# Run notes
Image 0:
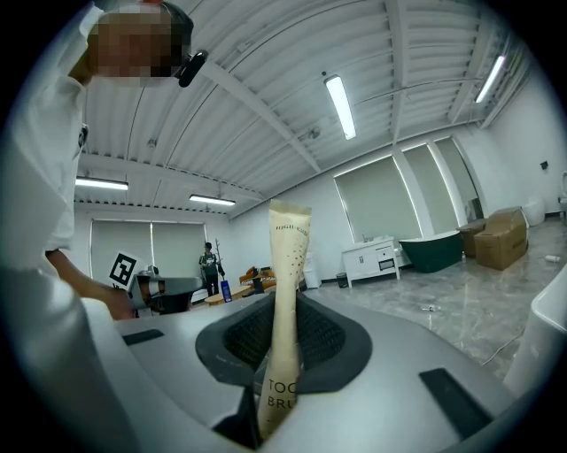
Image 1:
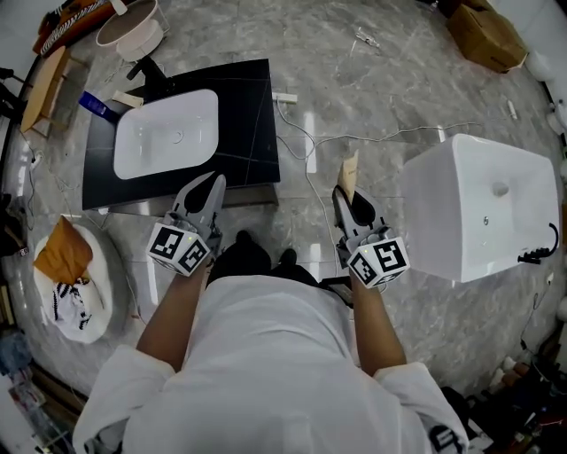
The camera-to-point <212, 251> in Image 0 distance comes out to 14 ft.
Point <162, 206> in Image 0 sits 10 ft from the camera.
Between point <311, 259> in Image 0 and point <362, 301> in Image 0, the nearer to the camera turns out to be point <362, 301> in Image 0.
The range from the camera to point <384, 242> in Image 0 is 7 ft.
